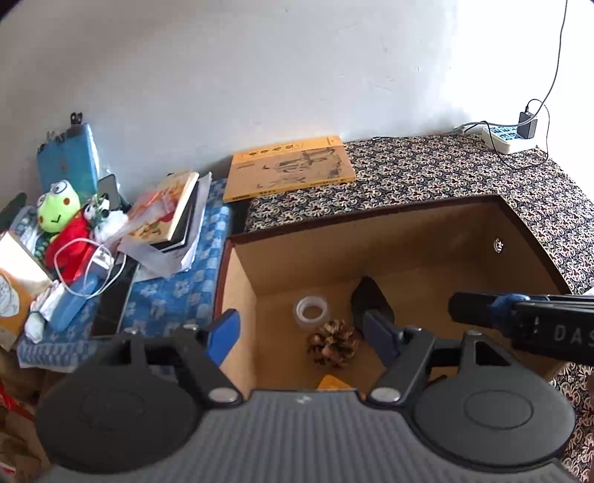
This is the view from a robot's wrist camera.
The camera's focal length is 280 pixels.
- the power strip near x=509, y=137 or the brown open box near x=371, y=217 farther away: power strip
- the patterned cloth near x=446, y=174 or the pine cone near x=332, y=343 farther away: patterned cloth
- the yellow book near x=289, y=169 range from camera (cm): 53
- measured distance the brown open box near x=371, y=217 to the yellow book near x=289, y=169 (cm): 30
